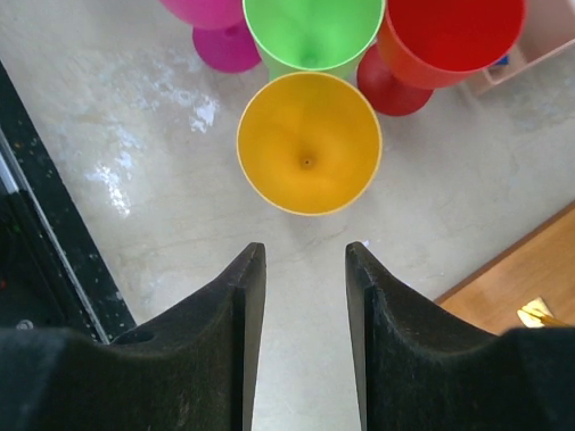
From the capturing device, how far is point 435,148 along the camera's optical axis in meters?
0.415

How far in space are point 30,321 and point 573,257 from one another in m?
0.498

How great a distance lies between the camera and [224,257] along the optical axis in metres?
0.423

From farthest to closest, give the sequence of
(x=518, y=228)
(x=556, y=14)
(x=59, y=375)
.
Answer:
(x=518, y=228) > (x=556, y=14) > (x=59, y=375)

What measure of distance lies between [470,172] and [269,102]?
0.777 feet

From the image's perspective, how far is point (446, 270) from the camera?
41.7cm

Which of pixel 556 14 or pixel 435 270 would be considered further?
pixel 435 270

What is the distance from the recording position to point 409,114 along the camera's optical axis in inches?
16.34

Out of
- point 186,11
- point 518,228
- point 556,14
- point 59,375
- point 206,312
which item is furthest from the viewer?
point 518,228

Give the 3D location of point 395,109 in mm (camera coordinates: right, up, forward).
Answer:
(102, 100, 413)

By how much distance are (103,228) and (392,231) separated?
0.271m

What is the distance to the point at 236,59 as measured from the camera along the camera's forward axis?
1.359ft

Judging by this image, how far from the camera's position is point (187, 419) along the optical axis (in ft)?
0.201

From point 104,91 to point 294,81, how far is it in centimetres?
24.5

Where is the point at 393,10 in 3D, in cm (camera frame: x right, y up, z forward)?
(7.3, 14.2, 30.1)

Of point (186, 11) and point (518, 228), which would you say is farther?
point (518, 228)

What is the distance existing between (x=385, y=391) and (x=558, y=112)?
1.429ft

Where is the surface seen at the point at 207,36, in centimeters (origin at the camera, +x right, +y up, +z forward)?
(-7.4, 16.6, 41.4)

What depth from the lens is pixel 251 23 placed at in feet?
0.856

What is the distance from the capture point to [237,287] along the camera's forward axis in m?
0.103

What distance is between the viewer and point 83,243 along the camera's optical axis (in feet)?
1.456

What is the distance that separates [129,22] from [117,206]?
17.5 cm
